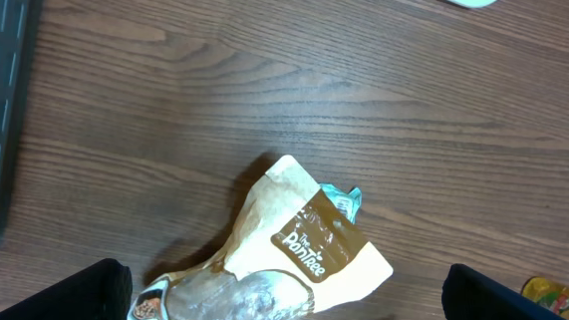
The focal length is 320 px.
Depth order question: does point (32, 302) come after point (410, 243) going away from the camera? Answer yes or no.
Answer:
No.
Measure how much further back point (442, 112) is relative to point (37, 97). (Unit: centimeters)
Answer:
6.2
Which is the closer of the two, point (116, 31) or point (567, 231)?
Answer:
point (116, 31)
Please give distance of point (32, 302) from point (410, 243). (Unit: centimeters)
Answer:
36.6
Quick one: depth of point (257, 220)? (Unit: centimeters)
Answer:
27.1
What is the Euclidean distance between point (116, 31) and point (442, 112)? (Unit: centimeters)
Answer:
33.9
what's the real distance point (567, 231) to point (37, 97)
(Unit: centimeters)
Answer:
60.6
